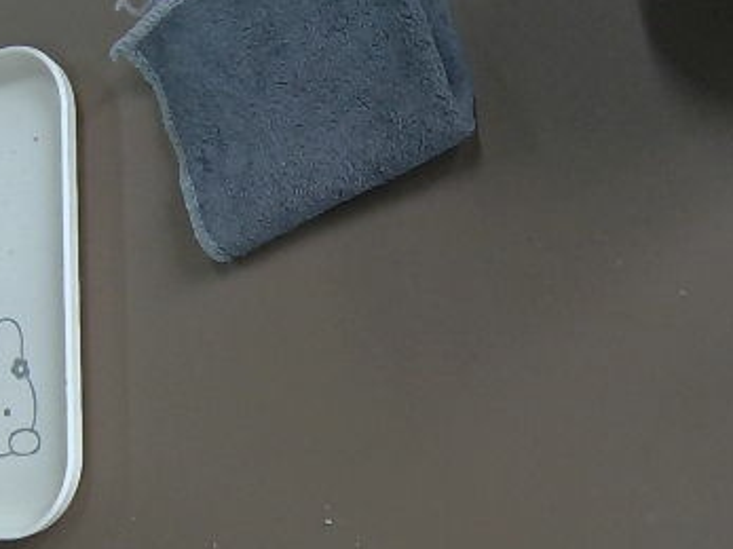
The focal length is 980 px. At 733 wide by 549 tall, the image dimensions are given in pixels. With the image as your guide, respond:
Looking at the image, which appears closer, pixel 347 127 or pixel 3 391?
pixel 347 127

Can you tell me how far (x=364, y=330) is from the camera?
0.38m

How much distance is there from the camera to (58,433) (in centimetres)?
43.4

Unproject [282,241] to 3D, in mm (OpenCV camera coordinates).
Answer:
(-34, -13, 399)

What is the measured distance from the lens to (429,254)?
0.37 m

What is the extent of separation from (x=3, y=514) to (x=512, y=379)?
0.24 m

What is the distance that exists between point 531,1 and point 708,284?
0.12 metres

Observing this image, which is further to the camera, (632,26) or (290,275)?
(290,275)

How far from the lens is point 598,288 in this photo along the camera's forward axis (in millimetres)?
336

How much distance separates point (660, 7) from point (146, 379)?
0.25m

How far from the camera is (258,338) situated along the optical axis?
397 millimetres

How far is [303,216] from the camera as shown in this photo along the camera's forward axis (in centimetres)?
38.5

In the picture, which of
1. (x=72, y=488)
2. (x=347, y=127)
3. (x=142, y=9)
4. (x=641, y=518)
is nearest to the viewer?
(x=641, y=518)

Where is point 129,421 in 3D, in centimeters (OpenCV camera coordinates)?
(-10.0, 6.3, 42.0)

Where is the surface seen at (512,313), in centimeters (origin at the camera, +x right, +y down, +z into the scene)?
(5.3, 1.4, 35.0)

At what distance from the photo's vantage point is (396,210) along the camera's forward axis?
378mm

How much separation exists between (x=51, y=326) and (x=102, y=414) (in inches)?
1.93

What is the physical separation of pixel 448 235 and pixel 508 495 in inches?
3.88

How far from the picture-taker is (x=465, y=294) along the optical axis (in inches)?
14.14

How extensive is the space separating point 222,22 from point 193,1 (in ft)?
0.06

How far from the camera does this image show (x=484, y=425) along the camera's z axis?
13.67 inches

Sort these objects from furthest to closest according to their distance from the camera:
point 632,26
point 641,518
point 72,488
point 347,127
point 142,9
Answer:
point 142,9 → point 72,488 → point 347,127 → point 632,26 → point 641,518

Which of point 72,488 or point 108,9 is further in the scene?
point 108,9
